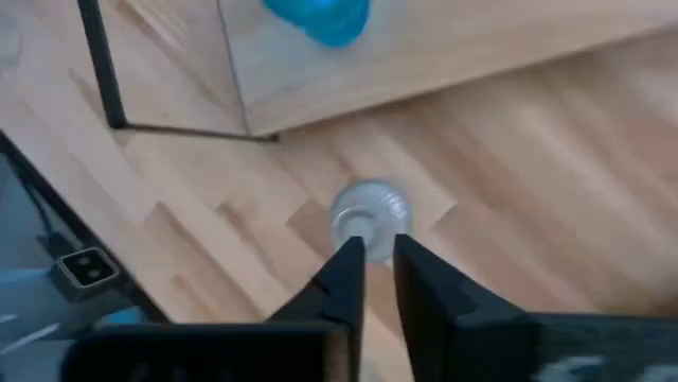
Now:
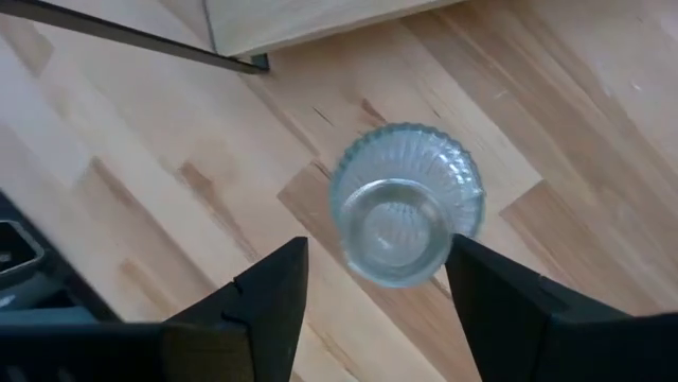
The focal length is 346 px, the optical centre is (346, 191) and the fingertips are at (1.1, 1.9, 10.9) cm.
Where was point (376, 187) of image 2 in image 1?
[350, 210]
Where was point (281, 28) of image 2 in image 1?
[293, 118]
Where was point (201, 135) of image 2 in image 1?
[234, 184]
